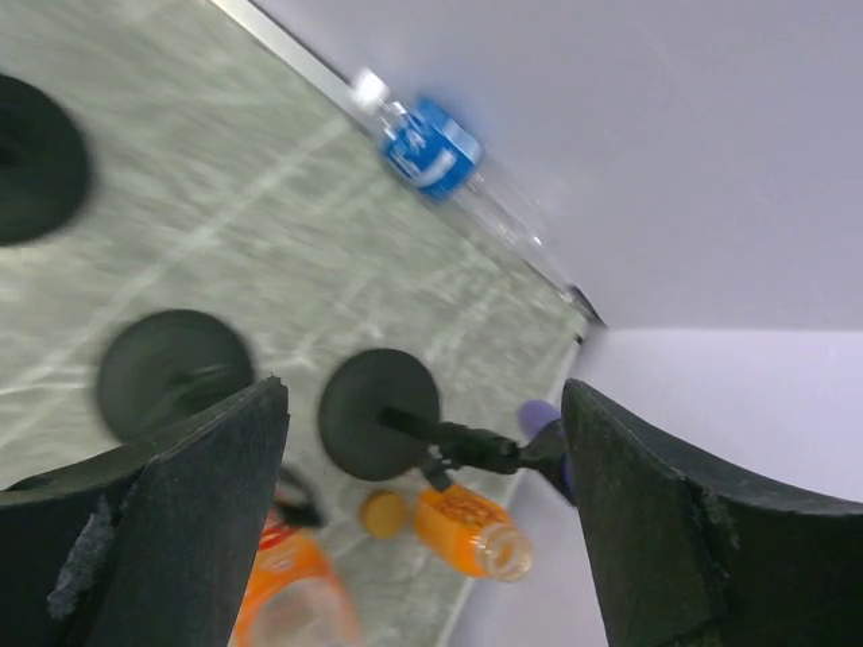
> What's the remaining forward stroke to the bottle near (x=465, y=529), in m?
0.061
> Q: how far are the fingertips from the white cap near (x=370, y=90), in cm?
34.8
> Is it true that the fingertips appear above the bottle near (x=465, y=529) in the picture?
yes
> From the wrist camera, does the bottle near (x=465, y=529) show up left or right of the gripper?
right
